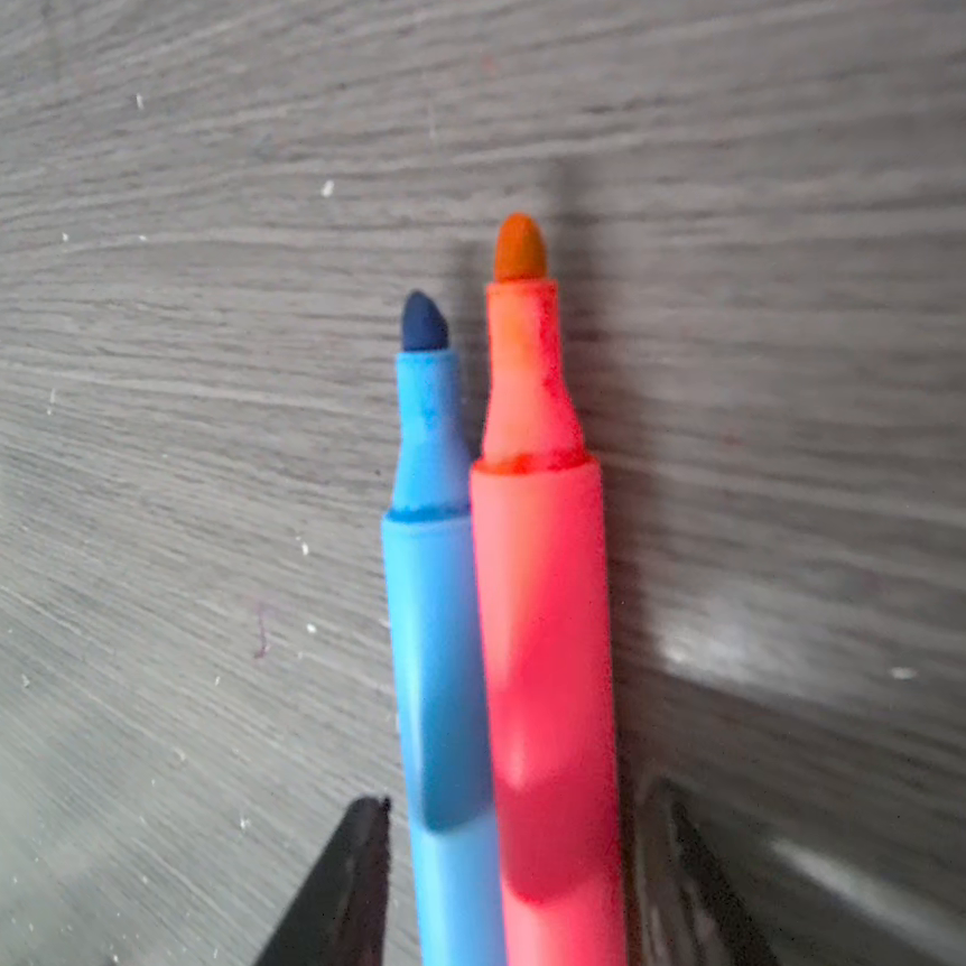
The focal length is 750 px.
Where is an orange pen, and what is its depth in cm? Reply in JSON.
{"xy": [533, 479], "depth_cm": 8.1}
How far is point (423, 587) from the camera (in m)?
0.09
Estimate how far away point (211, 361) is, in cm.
13.7
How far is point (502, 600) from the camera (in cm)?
8.4
